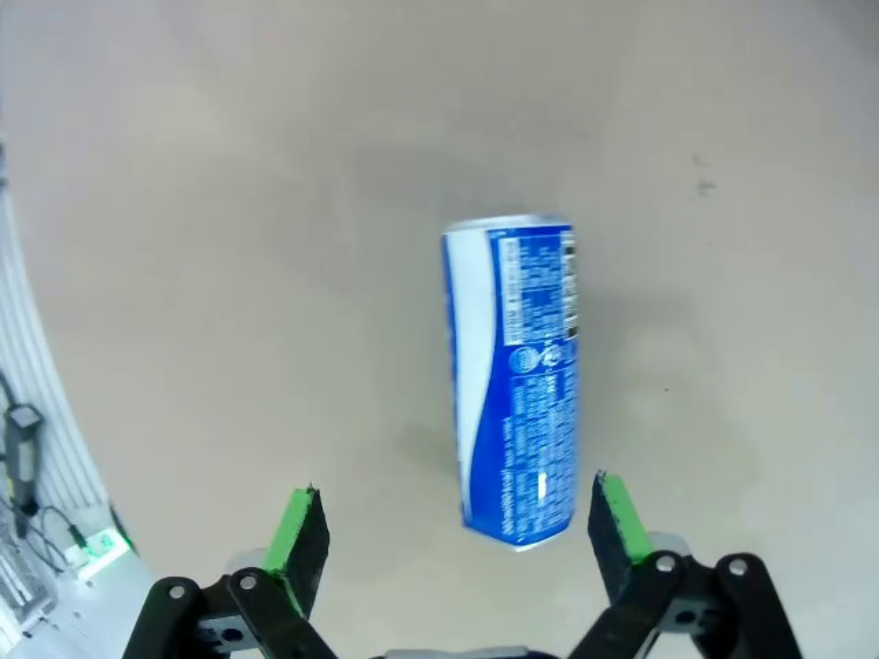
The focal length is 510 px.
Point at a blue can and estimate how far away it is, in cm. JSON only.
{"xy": [511, 280], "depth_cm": 17.8}
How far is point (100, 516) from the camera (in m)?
0.488
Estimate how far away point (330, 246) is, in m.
0.238
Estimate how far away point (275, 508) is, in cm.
27.8
